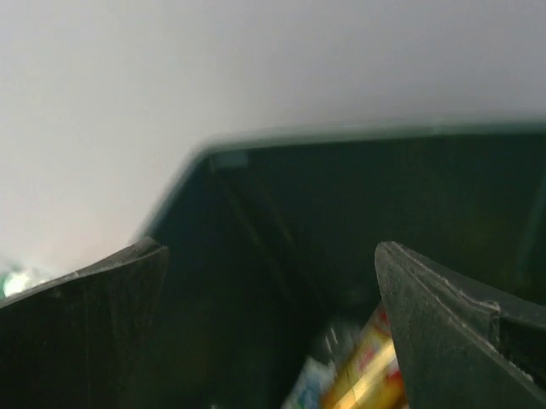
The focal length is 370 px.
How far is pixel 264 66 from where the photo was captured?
313 millimetres

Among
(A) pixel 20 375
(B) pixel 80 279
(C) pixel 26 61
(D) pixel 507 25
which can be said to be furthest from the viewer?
(C) pixel 26 61

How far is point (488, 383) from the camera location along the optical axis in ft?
0.24

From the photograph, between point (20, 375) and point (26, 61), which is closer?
point (20, 375)

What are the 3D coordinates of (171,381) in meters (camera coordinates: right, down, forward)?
(-0.077, 0.134, 0.279)

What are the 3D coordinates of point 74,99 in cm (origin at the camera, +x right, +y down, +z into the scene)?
(-20.7, -11.0, 38.1)

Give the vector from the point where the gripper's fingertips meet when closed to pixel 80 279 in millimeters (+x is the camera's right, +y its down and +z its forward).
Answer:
(-48, 2, -54)

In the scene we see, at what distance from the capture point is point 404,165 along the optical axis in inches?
10.87

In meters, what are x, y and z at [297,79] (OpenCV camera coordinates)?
(0.021, -0.108, 0.316)

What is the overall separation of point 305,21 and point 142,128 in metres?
0.21

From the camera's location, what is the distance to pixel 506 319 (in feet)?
0.23

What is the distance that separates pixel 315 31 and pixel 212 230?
185 mm

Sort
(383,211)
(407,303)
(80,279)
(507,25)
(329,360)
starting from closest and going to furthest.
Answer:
1. (80,279)
2. (407,303)
3. (507,25)
4. (383,211)
5. (329,360)

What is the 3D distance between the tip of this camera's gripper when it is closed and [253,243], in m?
0.23

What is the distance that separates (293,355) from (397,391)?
0.500ft

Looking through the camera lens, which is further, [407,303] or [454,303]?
[407,303]

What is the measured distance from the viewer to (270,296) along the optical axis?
16.25 inches

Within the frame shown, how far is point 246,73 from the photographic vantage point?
1.052 feet

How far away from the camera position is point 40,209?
22.16 inches

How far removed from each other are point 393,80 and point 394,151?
0.227 ft

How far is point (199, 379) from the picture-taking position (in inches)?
12.05

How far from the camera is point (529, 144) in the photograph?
0.23 m

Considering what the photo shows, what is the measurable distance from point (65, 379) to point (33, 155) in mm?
475

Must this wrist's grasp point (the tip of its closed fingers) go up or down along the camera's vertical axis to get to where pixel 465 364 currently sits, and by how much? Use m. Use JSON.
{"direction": "down", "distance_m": 0.018}

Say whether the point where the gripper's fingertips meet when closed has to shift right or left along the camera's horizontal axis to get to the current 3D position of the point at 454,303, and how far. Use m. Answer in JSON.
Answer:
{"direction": "right", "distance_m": 0.044}

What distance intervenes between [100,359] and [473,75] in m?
0.31

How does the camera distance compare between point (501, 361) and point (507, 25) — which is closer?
point (501, 361)
